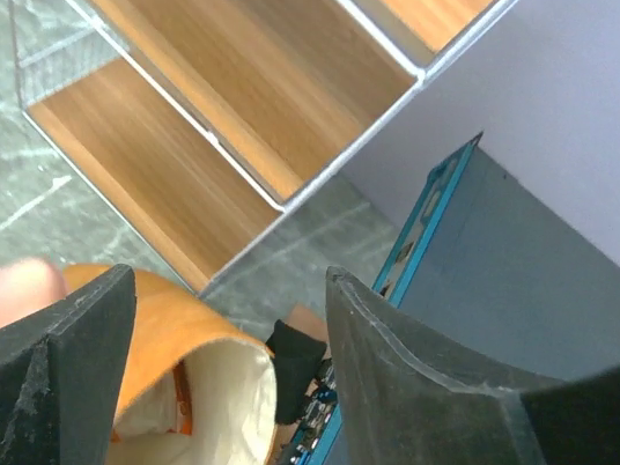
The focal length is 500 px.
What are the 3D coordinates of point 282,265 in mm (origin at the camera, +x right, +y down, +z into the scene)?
(-35, 40, 613)

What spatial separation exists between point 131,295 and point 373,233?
22.23 inches

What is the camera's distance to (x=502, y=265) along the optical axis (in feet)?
1.09

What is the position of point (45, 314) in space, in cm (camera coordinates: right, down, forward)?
(-5.5, 1.7, 9.8)

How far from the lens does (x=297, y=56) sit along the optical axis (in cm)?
39.9

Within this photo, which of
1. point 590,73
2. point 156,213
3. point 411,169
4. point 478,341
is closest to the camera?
point 478,341

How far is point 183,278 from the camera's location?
0.55 m

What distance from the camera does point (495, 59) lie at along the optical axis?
46.9 centimetres

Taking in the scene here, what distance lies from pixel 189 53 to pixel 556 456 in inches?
14.28

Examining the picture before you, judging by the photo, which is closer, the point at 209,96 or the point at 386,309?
the point at 386,309

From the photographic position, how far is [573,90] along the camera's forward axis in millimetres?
443

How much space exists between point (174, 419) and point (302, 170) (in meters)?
0.27

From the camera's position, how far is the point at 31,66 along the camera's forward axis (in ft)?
1.84

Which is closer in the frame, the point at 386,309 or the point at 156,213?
the point at 386,309

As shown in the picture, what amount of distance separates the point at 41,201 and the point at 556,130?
518 millimetres

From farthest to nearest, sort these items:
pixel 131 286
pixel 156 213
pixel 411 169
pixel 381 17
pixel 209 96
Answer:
pixel 411 169 → pixel 156 213 → pixel 209 96 → pixel 381 17 → pixel 131 286

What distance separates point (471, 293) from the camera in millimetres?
310

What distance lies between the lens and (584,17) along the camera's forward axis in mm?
404

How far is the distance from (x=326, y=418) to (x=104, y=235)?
377mm

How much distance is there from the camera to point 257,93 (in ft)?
1.21

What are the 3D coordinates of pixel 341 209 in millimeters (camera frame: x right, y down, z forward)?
(40, -30, 678)

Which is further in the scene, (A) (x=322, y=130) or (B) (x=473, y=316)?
(A) (x=322, y=130)

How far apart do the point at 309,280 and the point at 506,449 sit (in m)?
0.57
